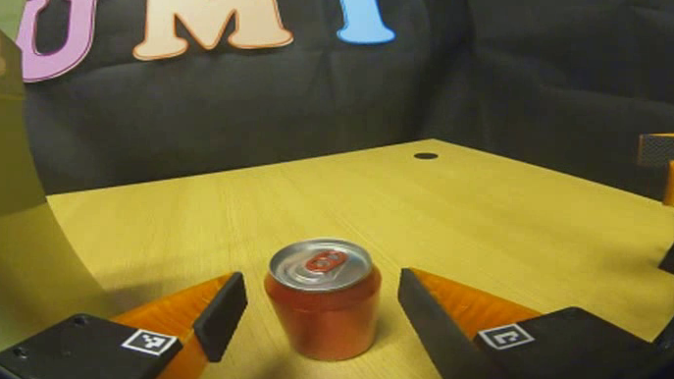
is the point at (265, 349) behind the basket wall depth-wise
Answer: can't see any basket wall
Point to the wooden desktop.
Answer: (477, 214)
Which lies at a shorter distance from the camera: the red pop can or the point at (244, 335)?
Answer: the red pop can
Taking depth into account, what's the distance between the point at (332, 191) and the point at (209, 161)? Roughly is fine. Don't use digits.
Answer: thirty-five centimetres
